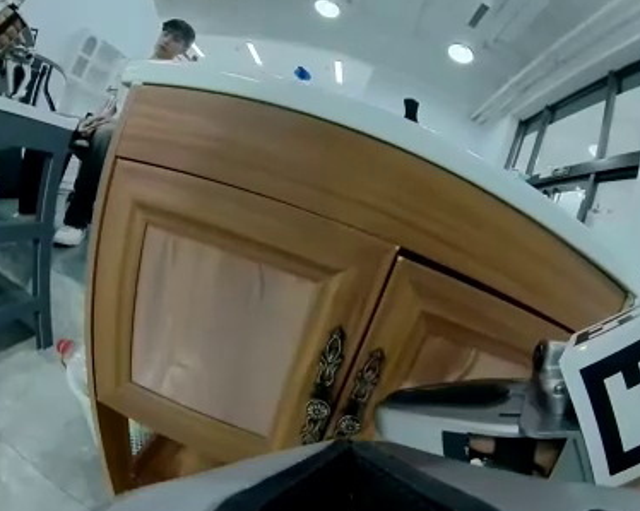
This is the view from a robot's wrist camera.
From where the camera stands, is the point at (134, 152) or the point at (533, 180) closer? Format: JSON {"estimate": "point at (134, 152)"}
the point at (134, 134) vs the point at (450, 405), which is further away
Format: JSON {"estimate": "point at (134, 134)"}
Work out which of the point at (348, 125) and the point at (134, 291) is closer to the camera. Format: JSON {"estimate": "point at (348, 125)"}
